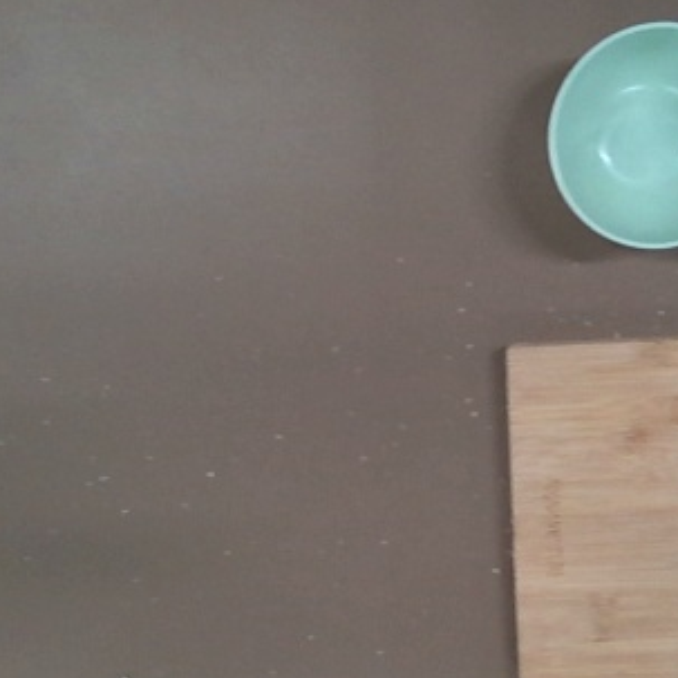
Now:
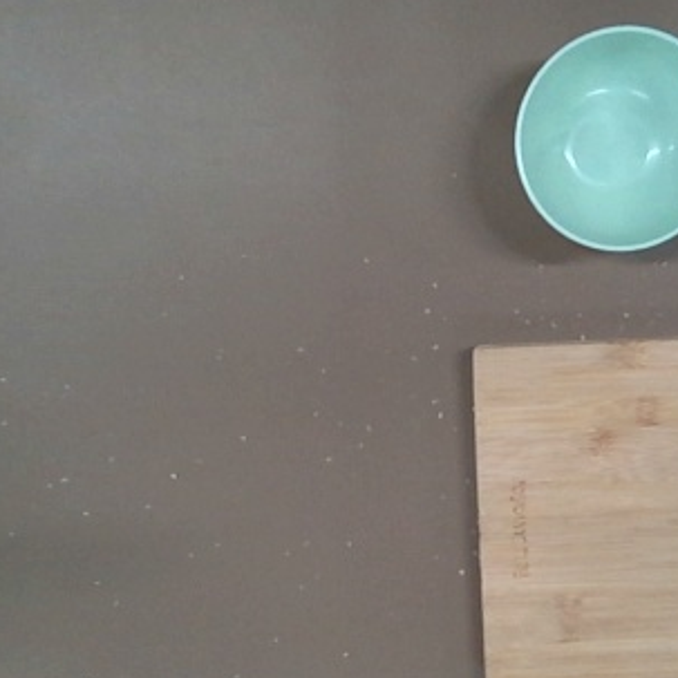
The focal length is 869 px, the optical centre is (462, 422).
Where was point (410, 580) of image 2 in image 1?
[444, 579]
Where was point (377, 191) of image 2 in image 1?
[410, 190]
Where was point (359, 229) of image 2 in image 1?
[393, 229]
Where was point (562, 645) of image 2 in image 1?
[597, 644]
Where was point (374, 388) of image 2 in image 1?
[408, 387]
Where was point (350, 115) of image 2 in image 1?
[384, 115]
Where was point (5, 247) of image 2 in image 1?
[46, 249]
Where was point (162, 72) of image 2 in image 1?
[199, 75]
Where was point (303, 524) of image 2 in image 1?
[337, 523]
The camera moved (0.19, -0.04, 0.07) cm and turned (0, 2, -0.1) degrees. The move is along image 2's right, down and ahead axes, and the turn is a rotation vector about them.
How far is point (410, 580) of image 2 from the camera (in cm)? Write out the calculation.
In image 1: (444, 579)
Lens distortion: small
Corrected for the turn = (444, 579) rotated by (0, -2, 0.1) degrees = (413, 579)
Disparity in x = 413 - 410 = 3 px, too small to triangulate
Estimated depth ≈ 59.4 cm
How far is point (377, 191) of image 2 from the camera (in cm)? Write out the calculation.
In image 1: (410, 190)
Lens distortion: small
Corrected for the turn = (410, 190) rotated by (0, -2, 0.1) degrees = (380, 189)
Disparity in x = 380 - 377 = 3 px, too small to triangulate
Estimated depth ≈ 53.5 cm
